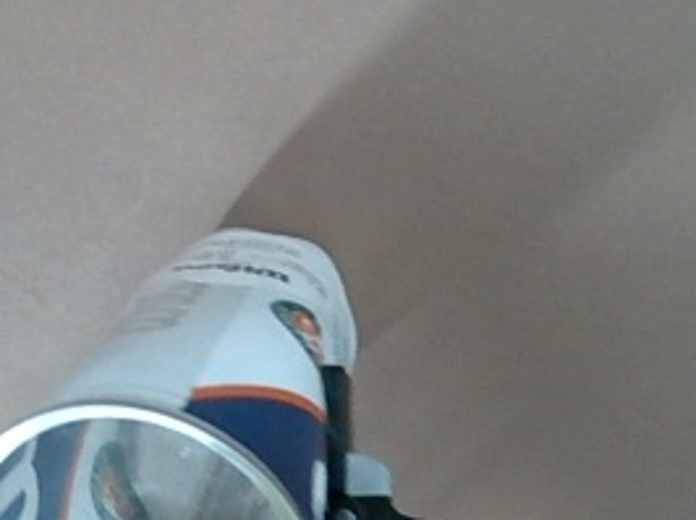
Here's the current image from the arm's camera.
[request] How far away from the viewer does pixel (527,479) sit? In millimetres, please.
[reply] Its depth is about 408 millimetres.
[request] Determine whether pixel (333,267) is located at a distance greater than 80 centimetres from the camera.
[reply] No.
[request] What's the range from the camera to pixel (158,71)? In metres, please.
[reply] 0.371 metres, roughly.
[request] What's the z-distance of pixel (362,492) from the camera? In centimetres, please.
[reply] The camera is 27.9 centimetres from pixel (362,492).
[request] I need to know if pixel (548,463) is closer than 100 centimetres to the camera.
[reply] Yes.
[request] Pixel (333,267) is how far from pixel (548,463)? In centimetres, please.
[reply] Approximately 11.8 centimetres.
